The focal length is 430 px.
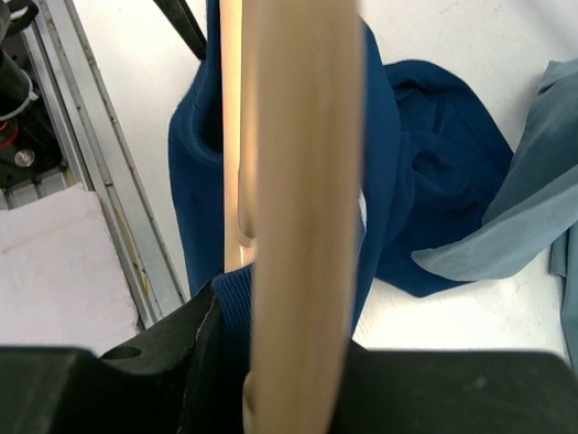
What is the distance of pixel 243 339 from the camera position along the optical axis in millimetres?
95

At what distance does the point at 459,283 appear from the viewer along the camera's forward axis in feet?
1.28

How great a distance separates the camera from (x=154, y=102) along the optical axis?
45.2 cm

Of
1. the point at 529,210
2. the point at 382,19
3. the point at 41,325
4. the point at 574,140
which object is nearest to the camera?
the point at 529,210

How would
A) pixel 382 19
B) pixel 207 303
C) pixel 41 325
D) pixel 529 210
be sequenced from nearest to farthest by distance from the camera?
pixel 207 303, pixel 529 210, pixel 41 325, pixel 382 19

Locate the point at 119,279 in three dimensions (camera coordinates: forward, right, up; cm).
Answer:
(38.8, -15.6, -5.7)

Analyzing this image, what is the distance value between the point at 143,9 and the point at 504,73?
16.16 inches

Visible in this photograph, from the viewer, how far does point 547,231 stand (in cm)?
25.6

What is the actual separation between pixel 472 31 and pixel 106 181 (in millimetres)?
431

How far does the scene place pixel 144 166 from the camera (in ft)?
1.40

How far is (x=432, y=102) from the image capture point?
0.45m

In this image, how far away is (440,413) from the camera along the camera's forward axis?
0.03 m

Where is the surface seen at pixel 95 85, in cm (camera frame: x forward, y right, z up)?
(46.6, -21.3, 14.4)

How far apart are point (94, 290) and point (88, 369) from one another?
390 mm

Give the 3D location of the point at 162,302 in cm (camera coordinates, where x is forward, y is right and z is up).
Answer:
(38.4, -11.5, -7.7)

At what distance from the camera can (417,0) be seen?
1.654ft

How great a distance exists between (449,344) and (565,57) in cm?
34.3

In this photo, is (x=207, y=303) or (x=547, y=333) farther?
(x=547, y=333)

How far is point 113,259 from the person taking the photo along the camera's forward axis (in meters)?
0.39

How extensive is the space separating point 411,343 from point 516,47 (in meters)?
0.35

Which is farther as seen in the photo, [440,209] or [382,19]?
[382,19]

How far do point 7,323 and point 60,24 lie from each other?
1.121ft

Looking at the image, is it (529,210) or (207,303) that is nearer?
(207,303)
